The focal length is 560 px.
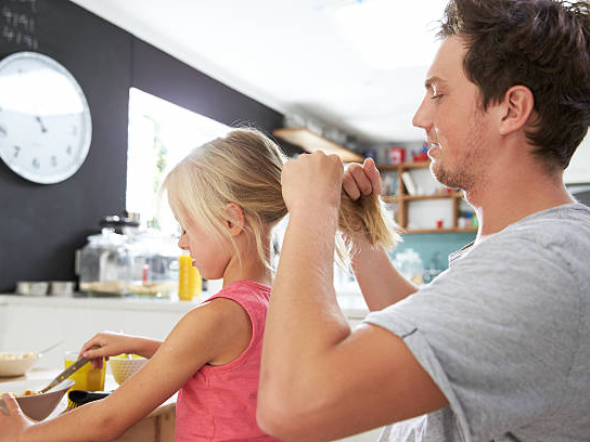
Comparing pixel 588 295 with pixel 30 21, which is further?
pixel 30 21

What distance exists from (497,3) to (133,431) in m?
1.13

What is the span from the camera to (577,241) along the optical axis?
0.70 meters

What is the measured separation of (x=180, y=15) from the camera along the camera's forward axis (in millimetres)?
3453

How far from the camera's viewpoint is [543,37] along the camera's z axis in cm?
82

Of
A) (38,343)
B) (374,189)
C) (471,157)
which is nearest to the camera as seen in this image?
(471,157)

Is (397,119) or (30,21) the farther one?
(397,119)

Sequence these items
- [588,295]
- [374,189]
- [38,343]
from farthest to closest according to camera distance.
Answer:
[38,343]
[374,189]
[588,295]

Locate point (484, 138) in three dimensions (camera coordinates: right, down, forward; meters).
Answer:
(0.30, -0.13, 0.87)

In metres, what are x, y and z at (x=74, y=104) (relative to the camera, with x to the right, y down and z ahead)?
(-1.23, -0.65, 3.14)

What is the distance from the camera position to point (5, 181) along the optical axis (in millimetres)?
2783

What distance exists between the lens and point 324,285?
2.44 ft

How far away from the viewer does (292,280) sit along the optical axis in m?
0.74

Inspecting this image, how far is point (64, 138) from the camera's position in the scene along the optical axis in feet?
10.1

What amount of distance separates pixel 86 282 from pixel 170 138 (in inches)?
60.7

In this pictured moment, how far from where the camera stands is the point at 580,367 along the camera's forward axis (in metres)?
0.68

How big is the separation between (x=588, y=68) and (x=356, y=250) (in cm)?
57

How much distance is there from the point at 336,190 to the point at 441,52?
302 mm

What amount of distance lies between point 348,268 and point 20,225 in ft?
7.35

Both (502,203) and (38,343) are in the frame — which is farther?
(38,343)

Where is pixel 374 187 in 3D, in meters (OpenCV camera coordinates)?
(0.16, -0.06, 1.09)

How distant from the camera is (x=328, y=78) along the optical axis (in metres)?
4.57

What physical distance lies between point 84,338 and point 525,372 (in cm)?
233
